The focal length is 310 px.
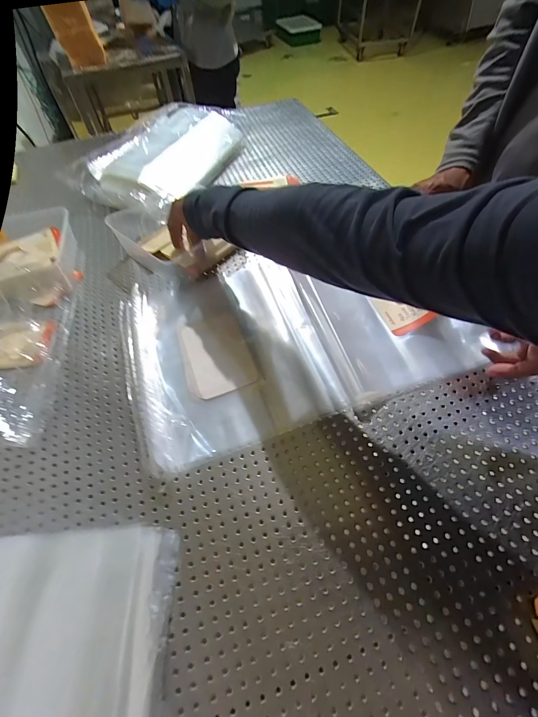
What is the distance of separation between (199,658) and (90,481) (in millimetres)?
219

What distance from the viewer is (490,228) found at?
0.19 meters

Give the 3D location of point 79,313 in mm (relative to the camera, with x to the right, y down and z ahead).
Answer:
(-316, -74, 517)

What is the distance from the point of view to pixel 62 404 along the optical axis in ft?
1.40

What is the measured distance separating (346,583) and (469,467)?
0.637ft

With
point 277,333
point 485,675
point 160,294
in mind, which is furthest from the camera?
point 160,294

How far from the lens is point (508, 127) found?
42.0 centimetres

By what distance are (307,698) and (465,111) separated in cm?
72.0

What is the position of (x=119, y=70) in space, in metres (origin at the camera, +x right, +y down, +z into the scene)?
(-0.612, -1.176, 1.268)

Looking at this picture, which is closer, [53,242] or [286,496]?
[286,496]

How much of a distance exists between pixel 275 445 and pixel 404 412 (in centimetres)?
17.4

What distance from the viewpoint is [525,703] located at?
26.2cm

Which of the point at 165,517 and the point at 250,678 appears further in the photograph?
the point at 165,517

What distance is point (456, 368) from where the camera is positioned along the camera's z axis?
43.0cm

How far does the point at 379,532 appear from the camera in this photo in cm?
33.8

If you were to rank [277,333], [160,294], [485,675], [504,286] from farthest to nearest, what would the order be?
1. [160,294]
2. [277,333]
3. [485,675]
4. [504,286]

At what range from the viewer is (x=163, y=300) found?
0.53 meters

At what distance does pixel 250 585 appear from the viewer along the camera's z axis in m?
0.32

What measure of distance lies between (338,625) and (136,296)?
0.51 meters

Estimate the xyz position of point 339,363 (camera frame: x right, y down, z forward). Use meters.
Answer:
(0.103, 0.008, 0.451)

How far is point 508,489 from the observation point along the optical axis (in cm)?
35.0

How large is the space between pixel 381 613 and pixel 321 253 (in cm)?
35.4

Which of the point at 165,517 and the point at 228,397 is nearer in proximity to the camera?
the point at 165,517
